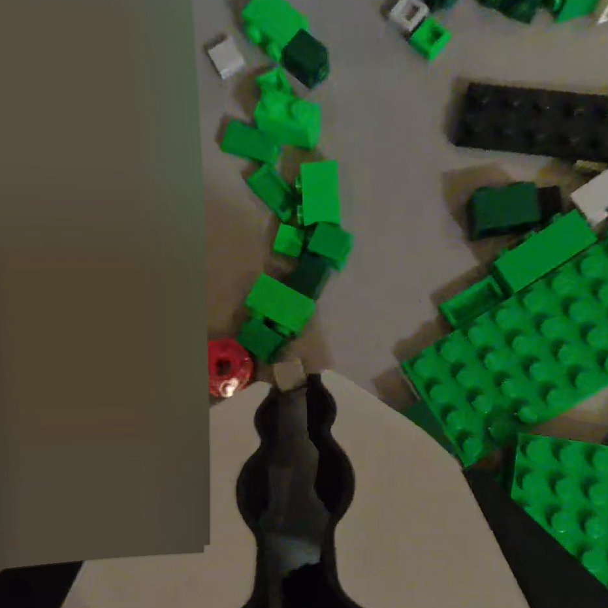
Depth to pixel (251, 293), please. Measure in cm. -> about 14.4 cm
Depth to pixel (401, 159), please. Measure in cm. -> about 15.9 cm
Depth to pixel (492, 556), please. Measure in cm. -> about 7.1 cm
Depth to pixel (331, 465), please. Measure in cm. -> about 9.6 cm
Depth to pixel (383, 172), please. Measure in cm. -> about 15.9 cm
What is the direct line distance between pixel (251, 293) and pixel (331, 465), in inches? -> about 2.4 in
